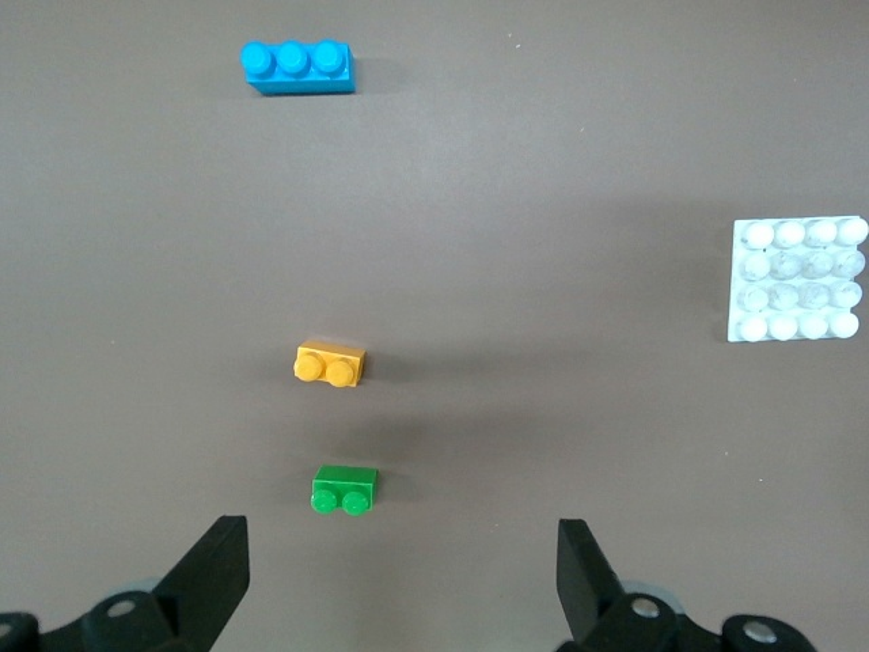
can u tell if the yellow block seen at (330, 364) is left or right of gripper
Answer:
left
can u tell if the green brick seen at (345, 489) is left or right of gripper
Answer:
left
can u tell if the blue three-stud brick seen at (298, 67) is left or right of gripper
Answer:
left
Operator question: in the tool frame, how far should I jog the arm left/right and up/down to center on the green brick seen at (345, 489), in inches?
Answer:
3.4 inches to the left and 5.3 inches down
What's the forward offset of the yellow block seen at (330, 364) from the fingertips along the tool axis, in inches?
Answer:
13.8 inches
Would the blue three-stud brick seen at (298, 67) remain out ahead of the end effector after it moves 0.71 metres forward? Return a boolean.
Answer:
false
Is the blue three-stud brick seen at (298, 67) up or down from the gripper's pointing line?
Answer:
up
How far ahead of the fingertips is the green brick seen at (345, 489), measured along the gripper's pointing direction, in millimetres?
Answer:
371 millimetres
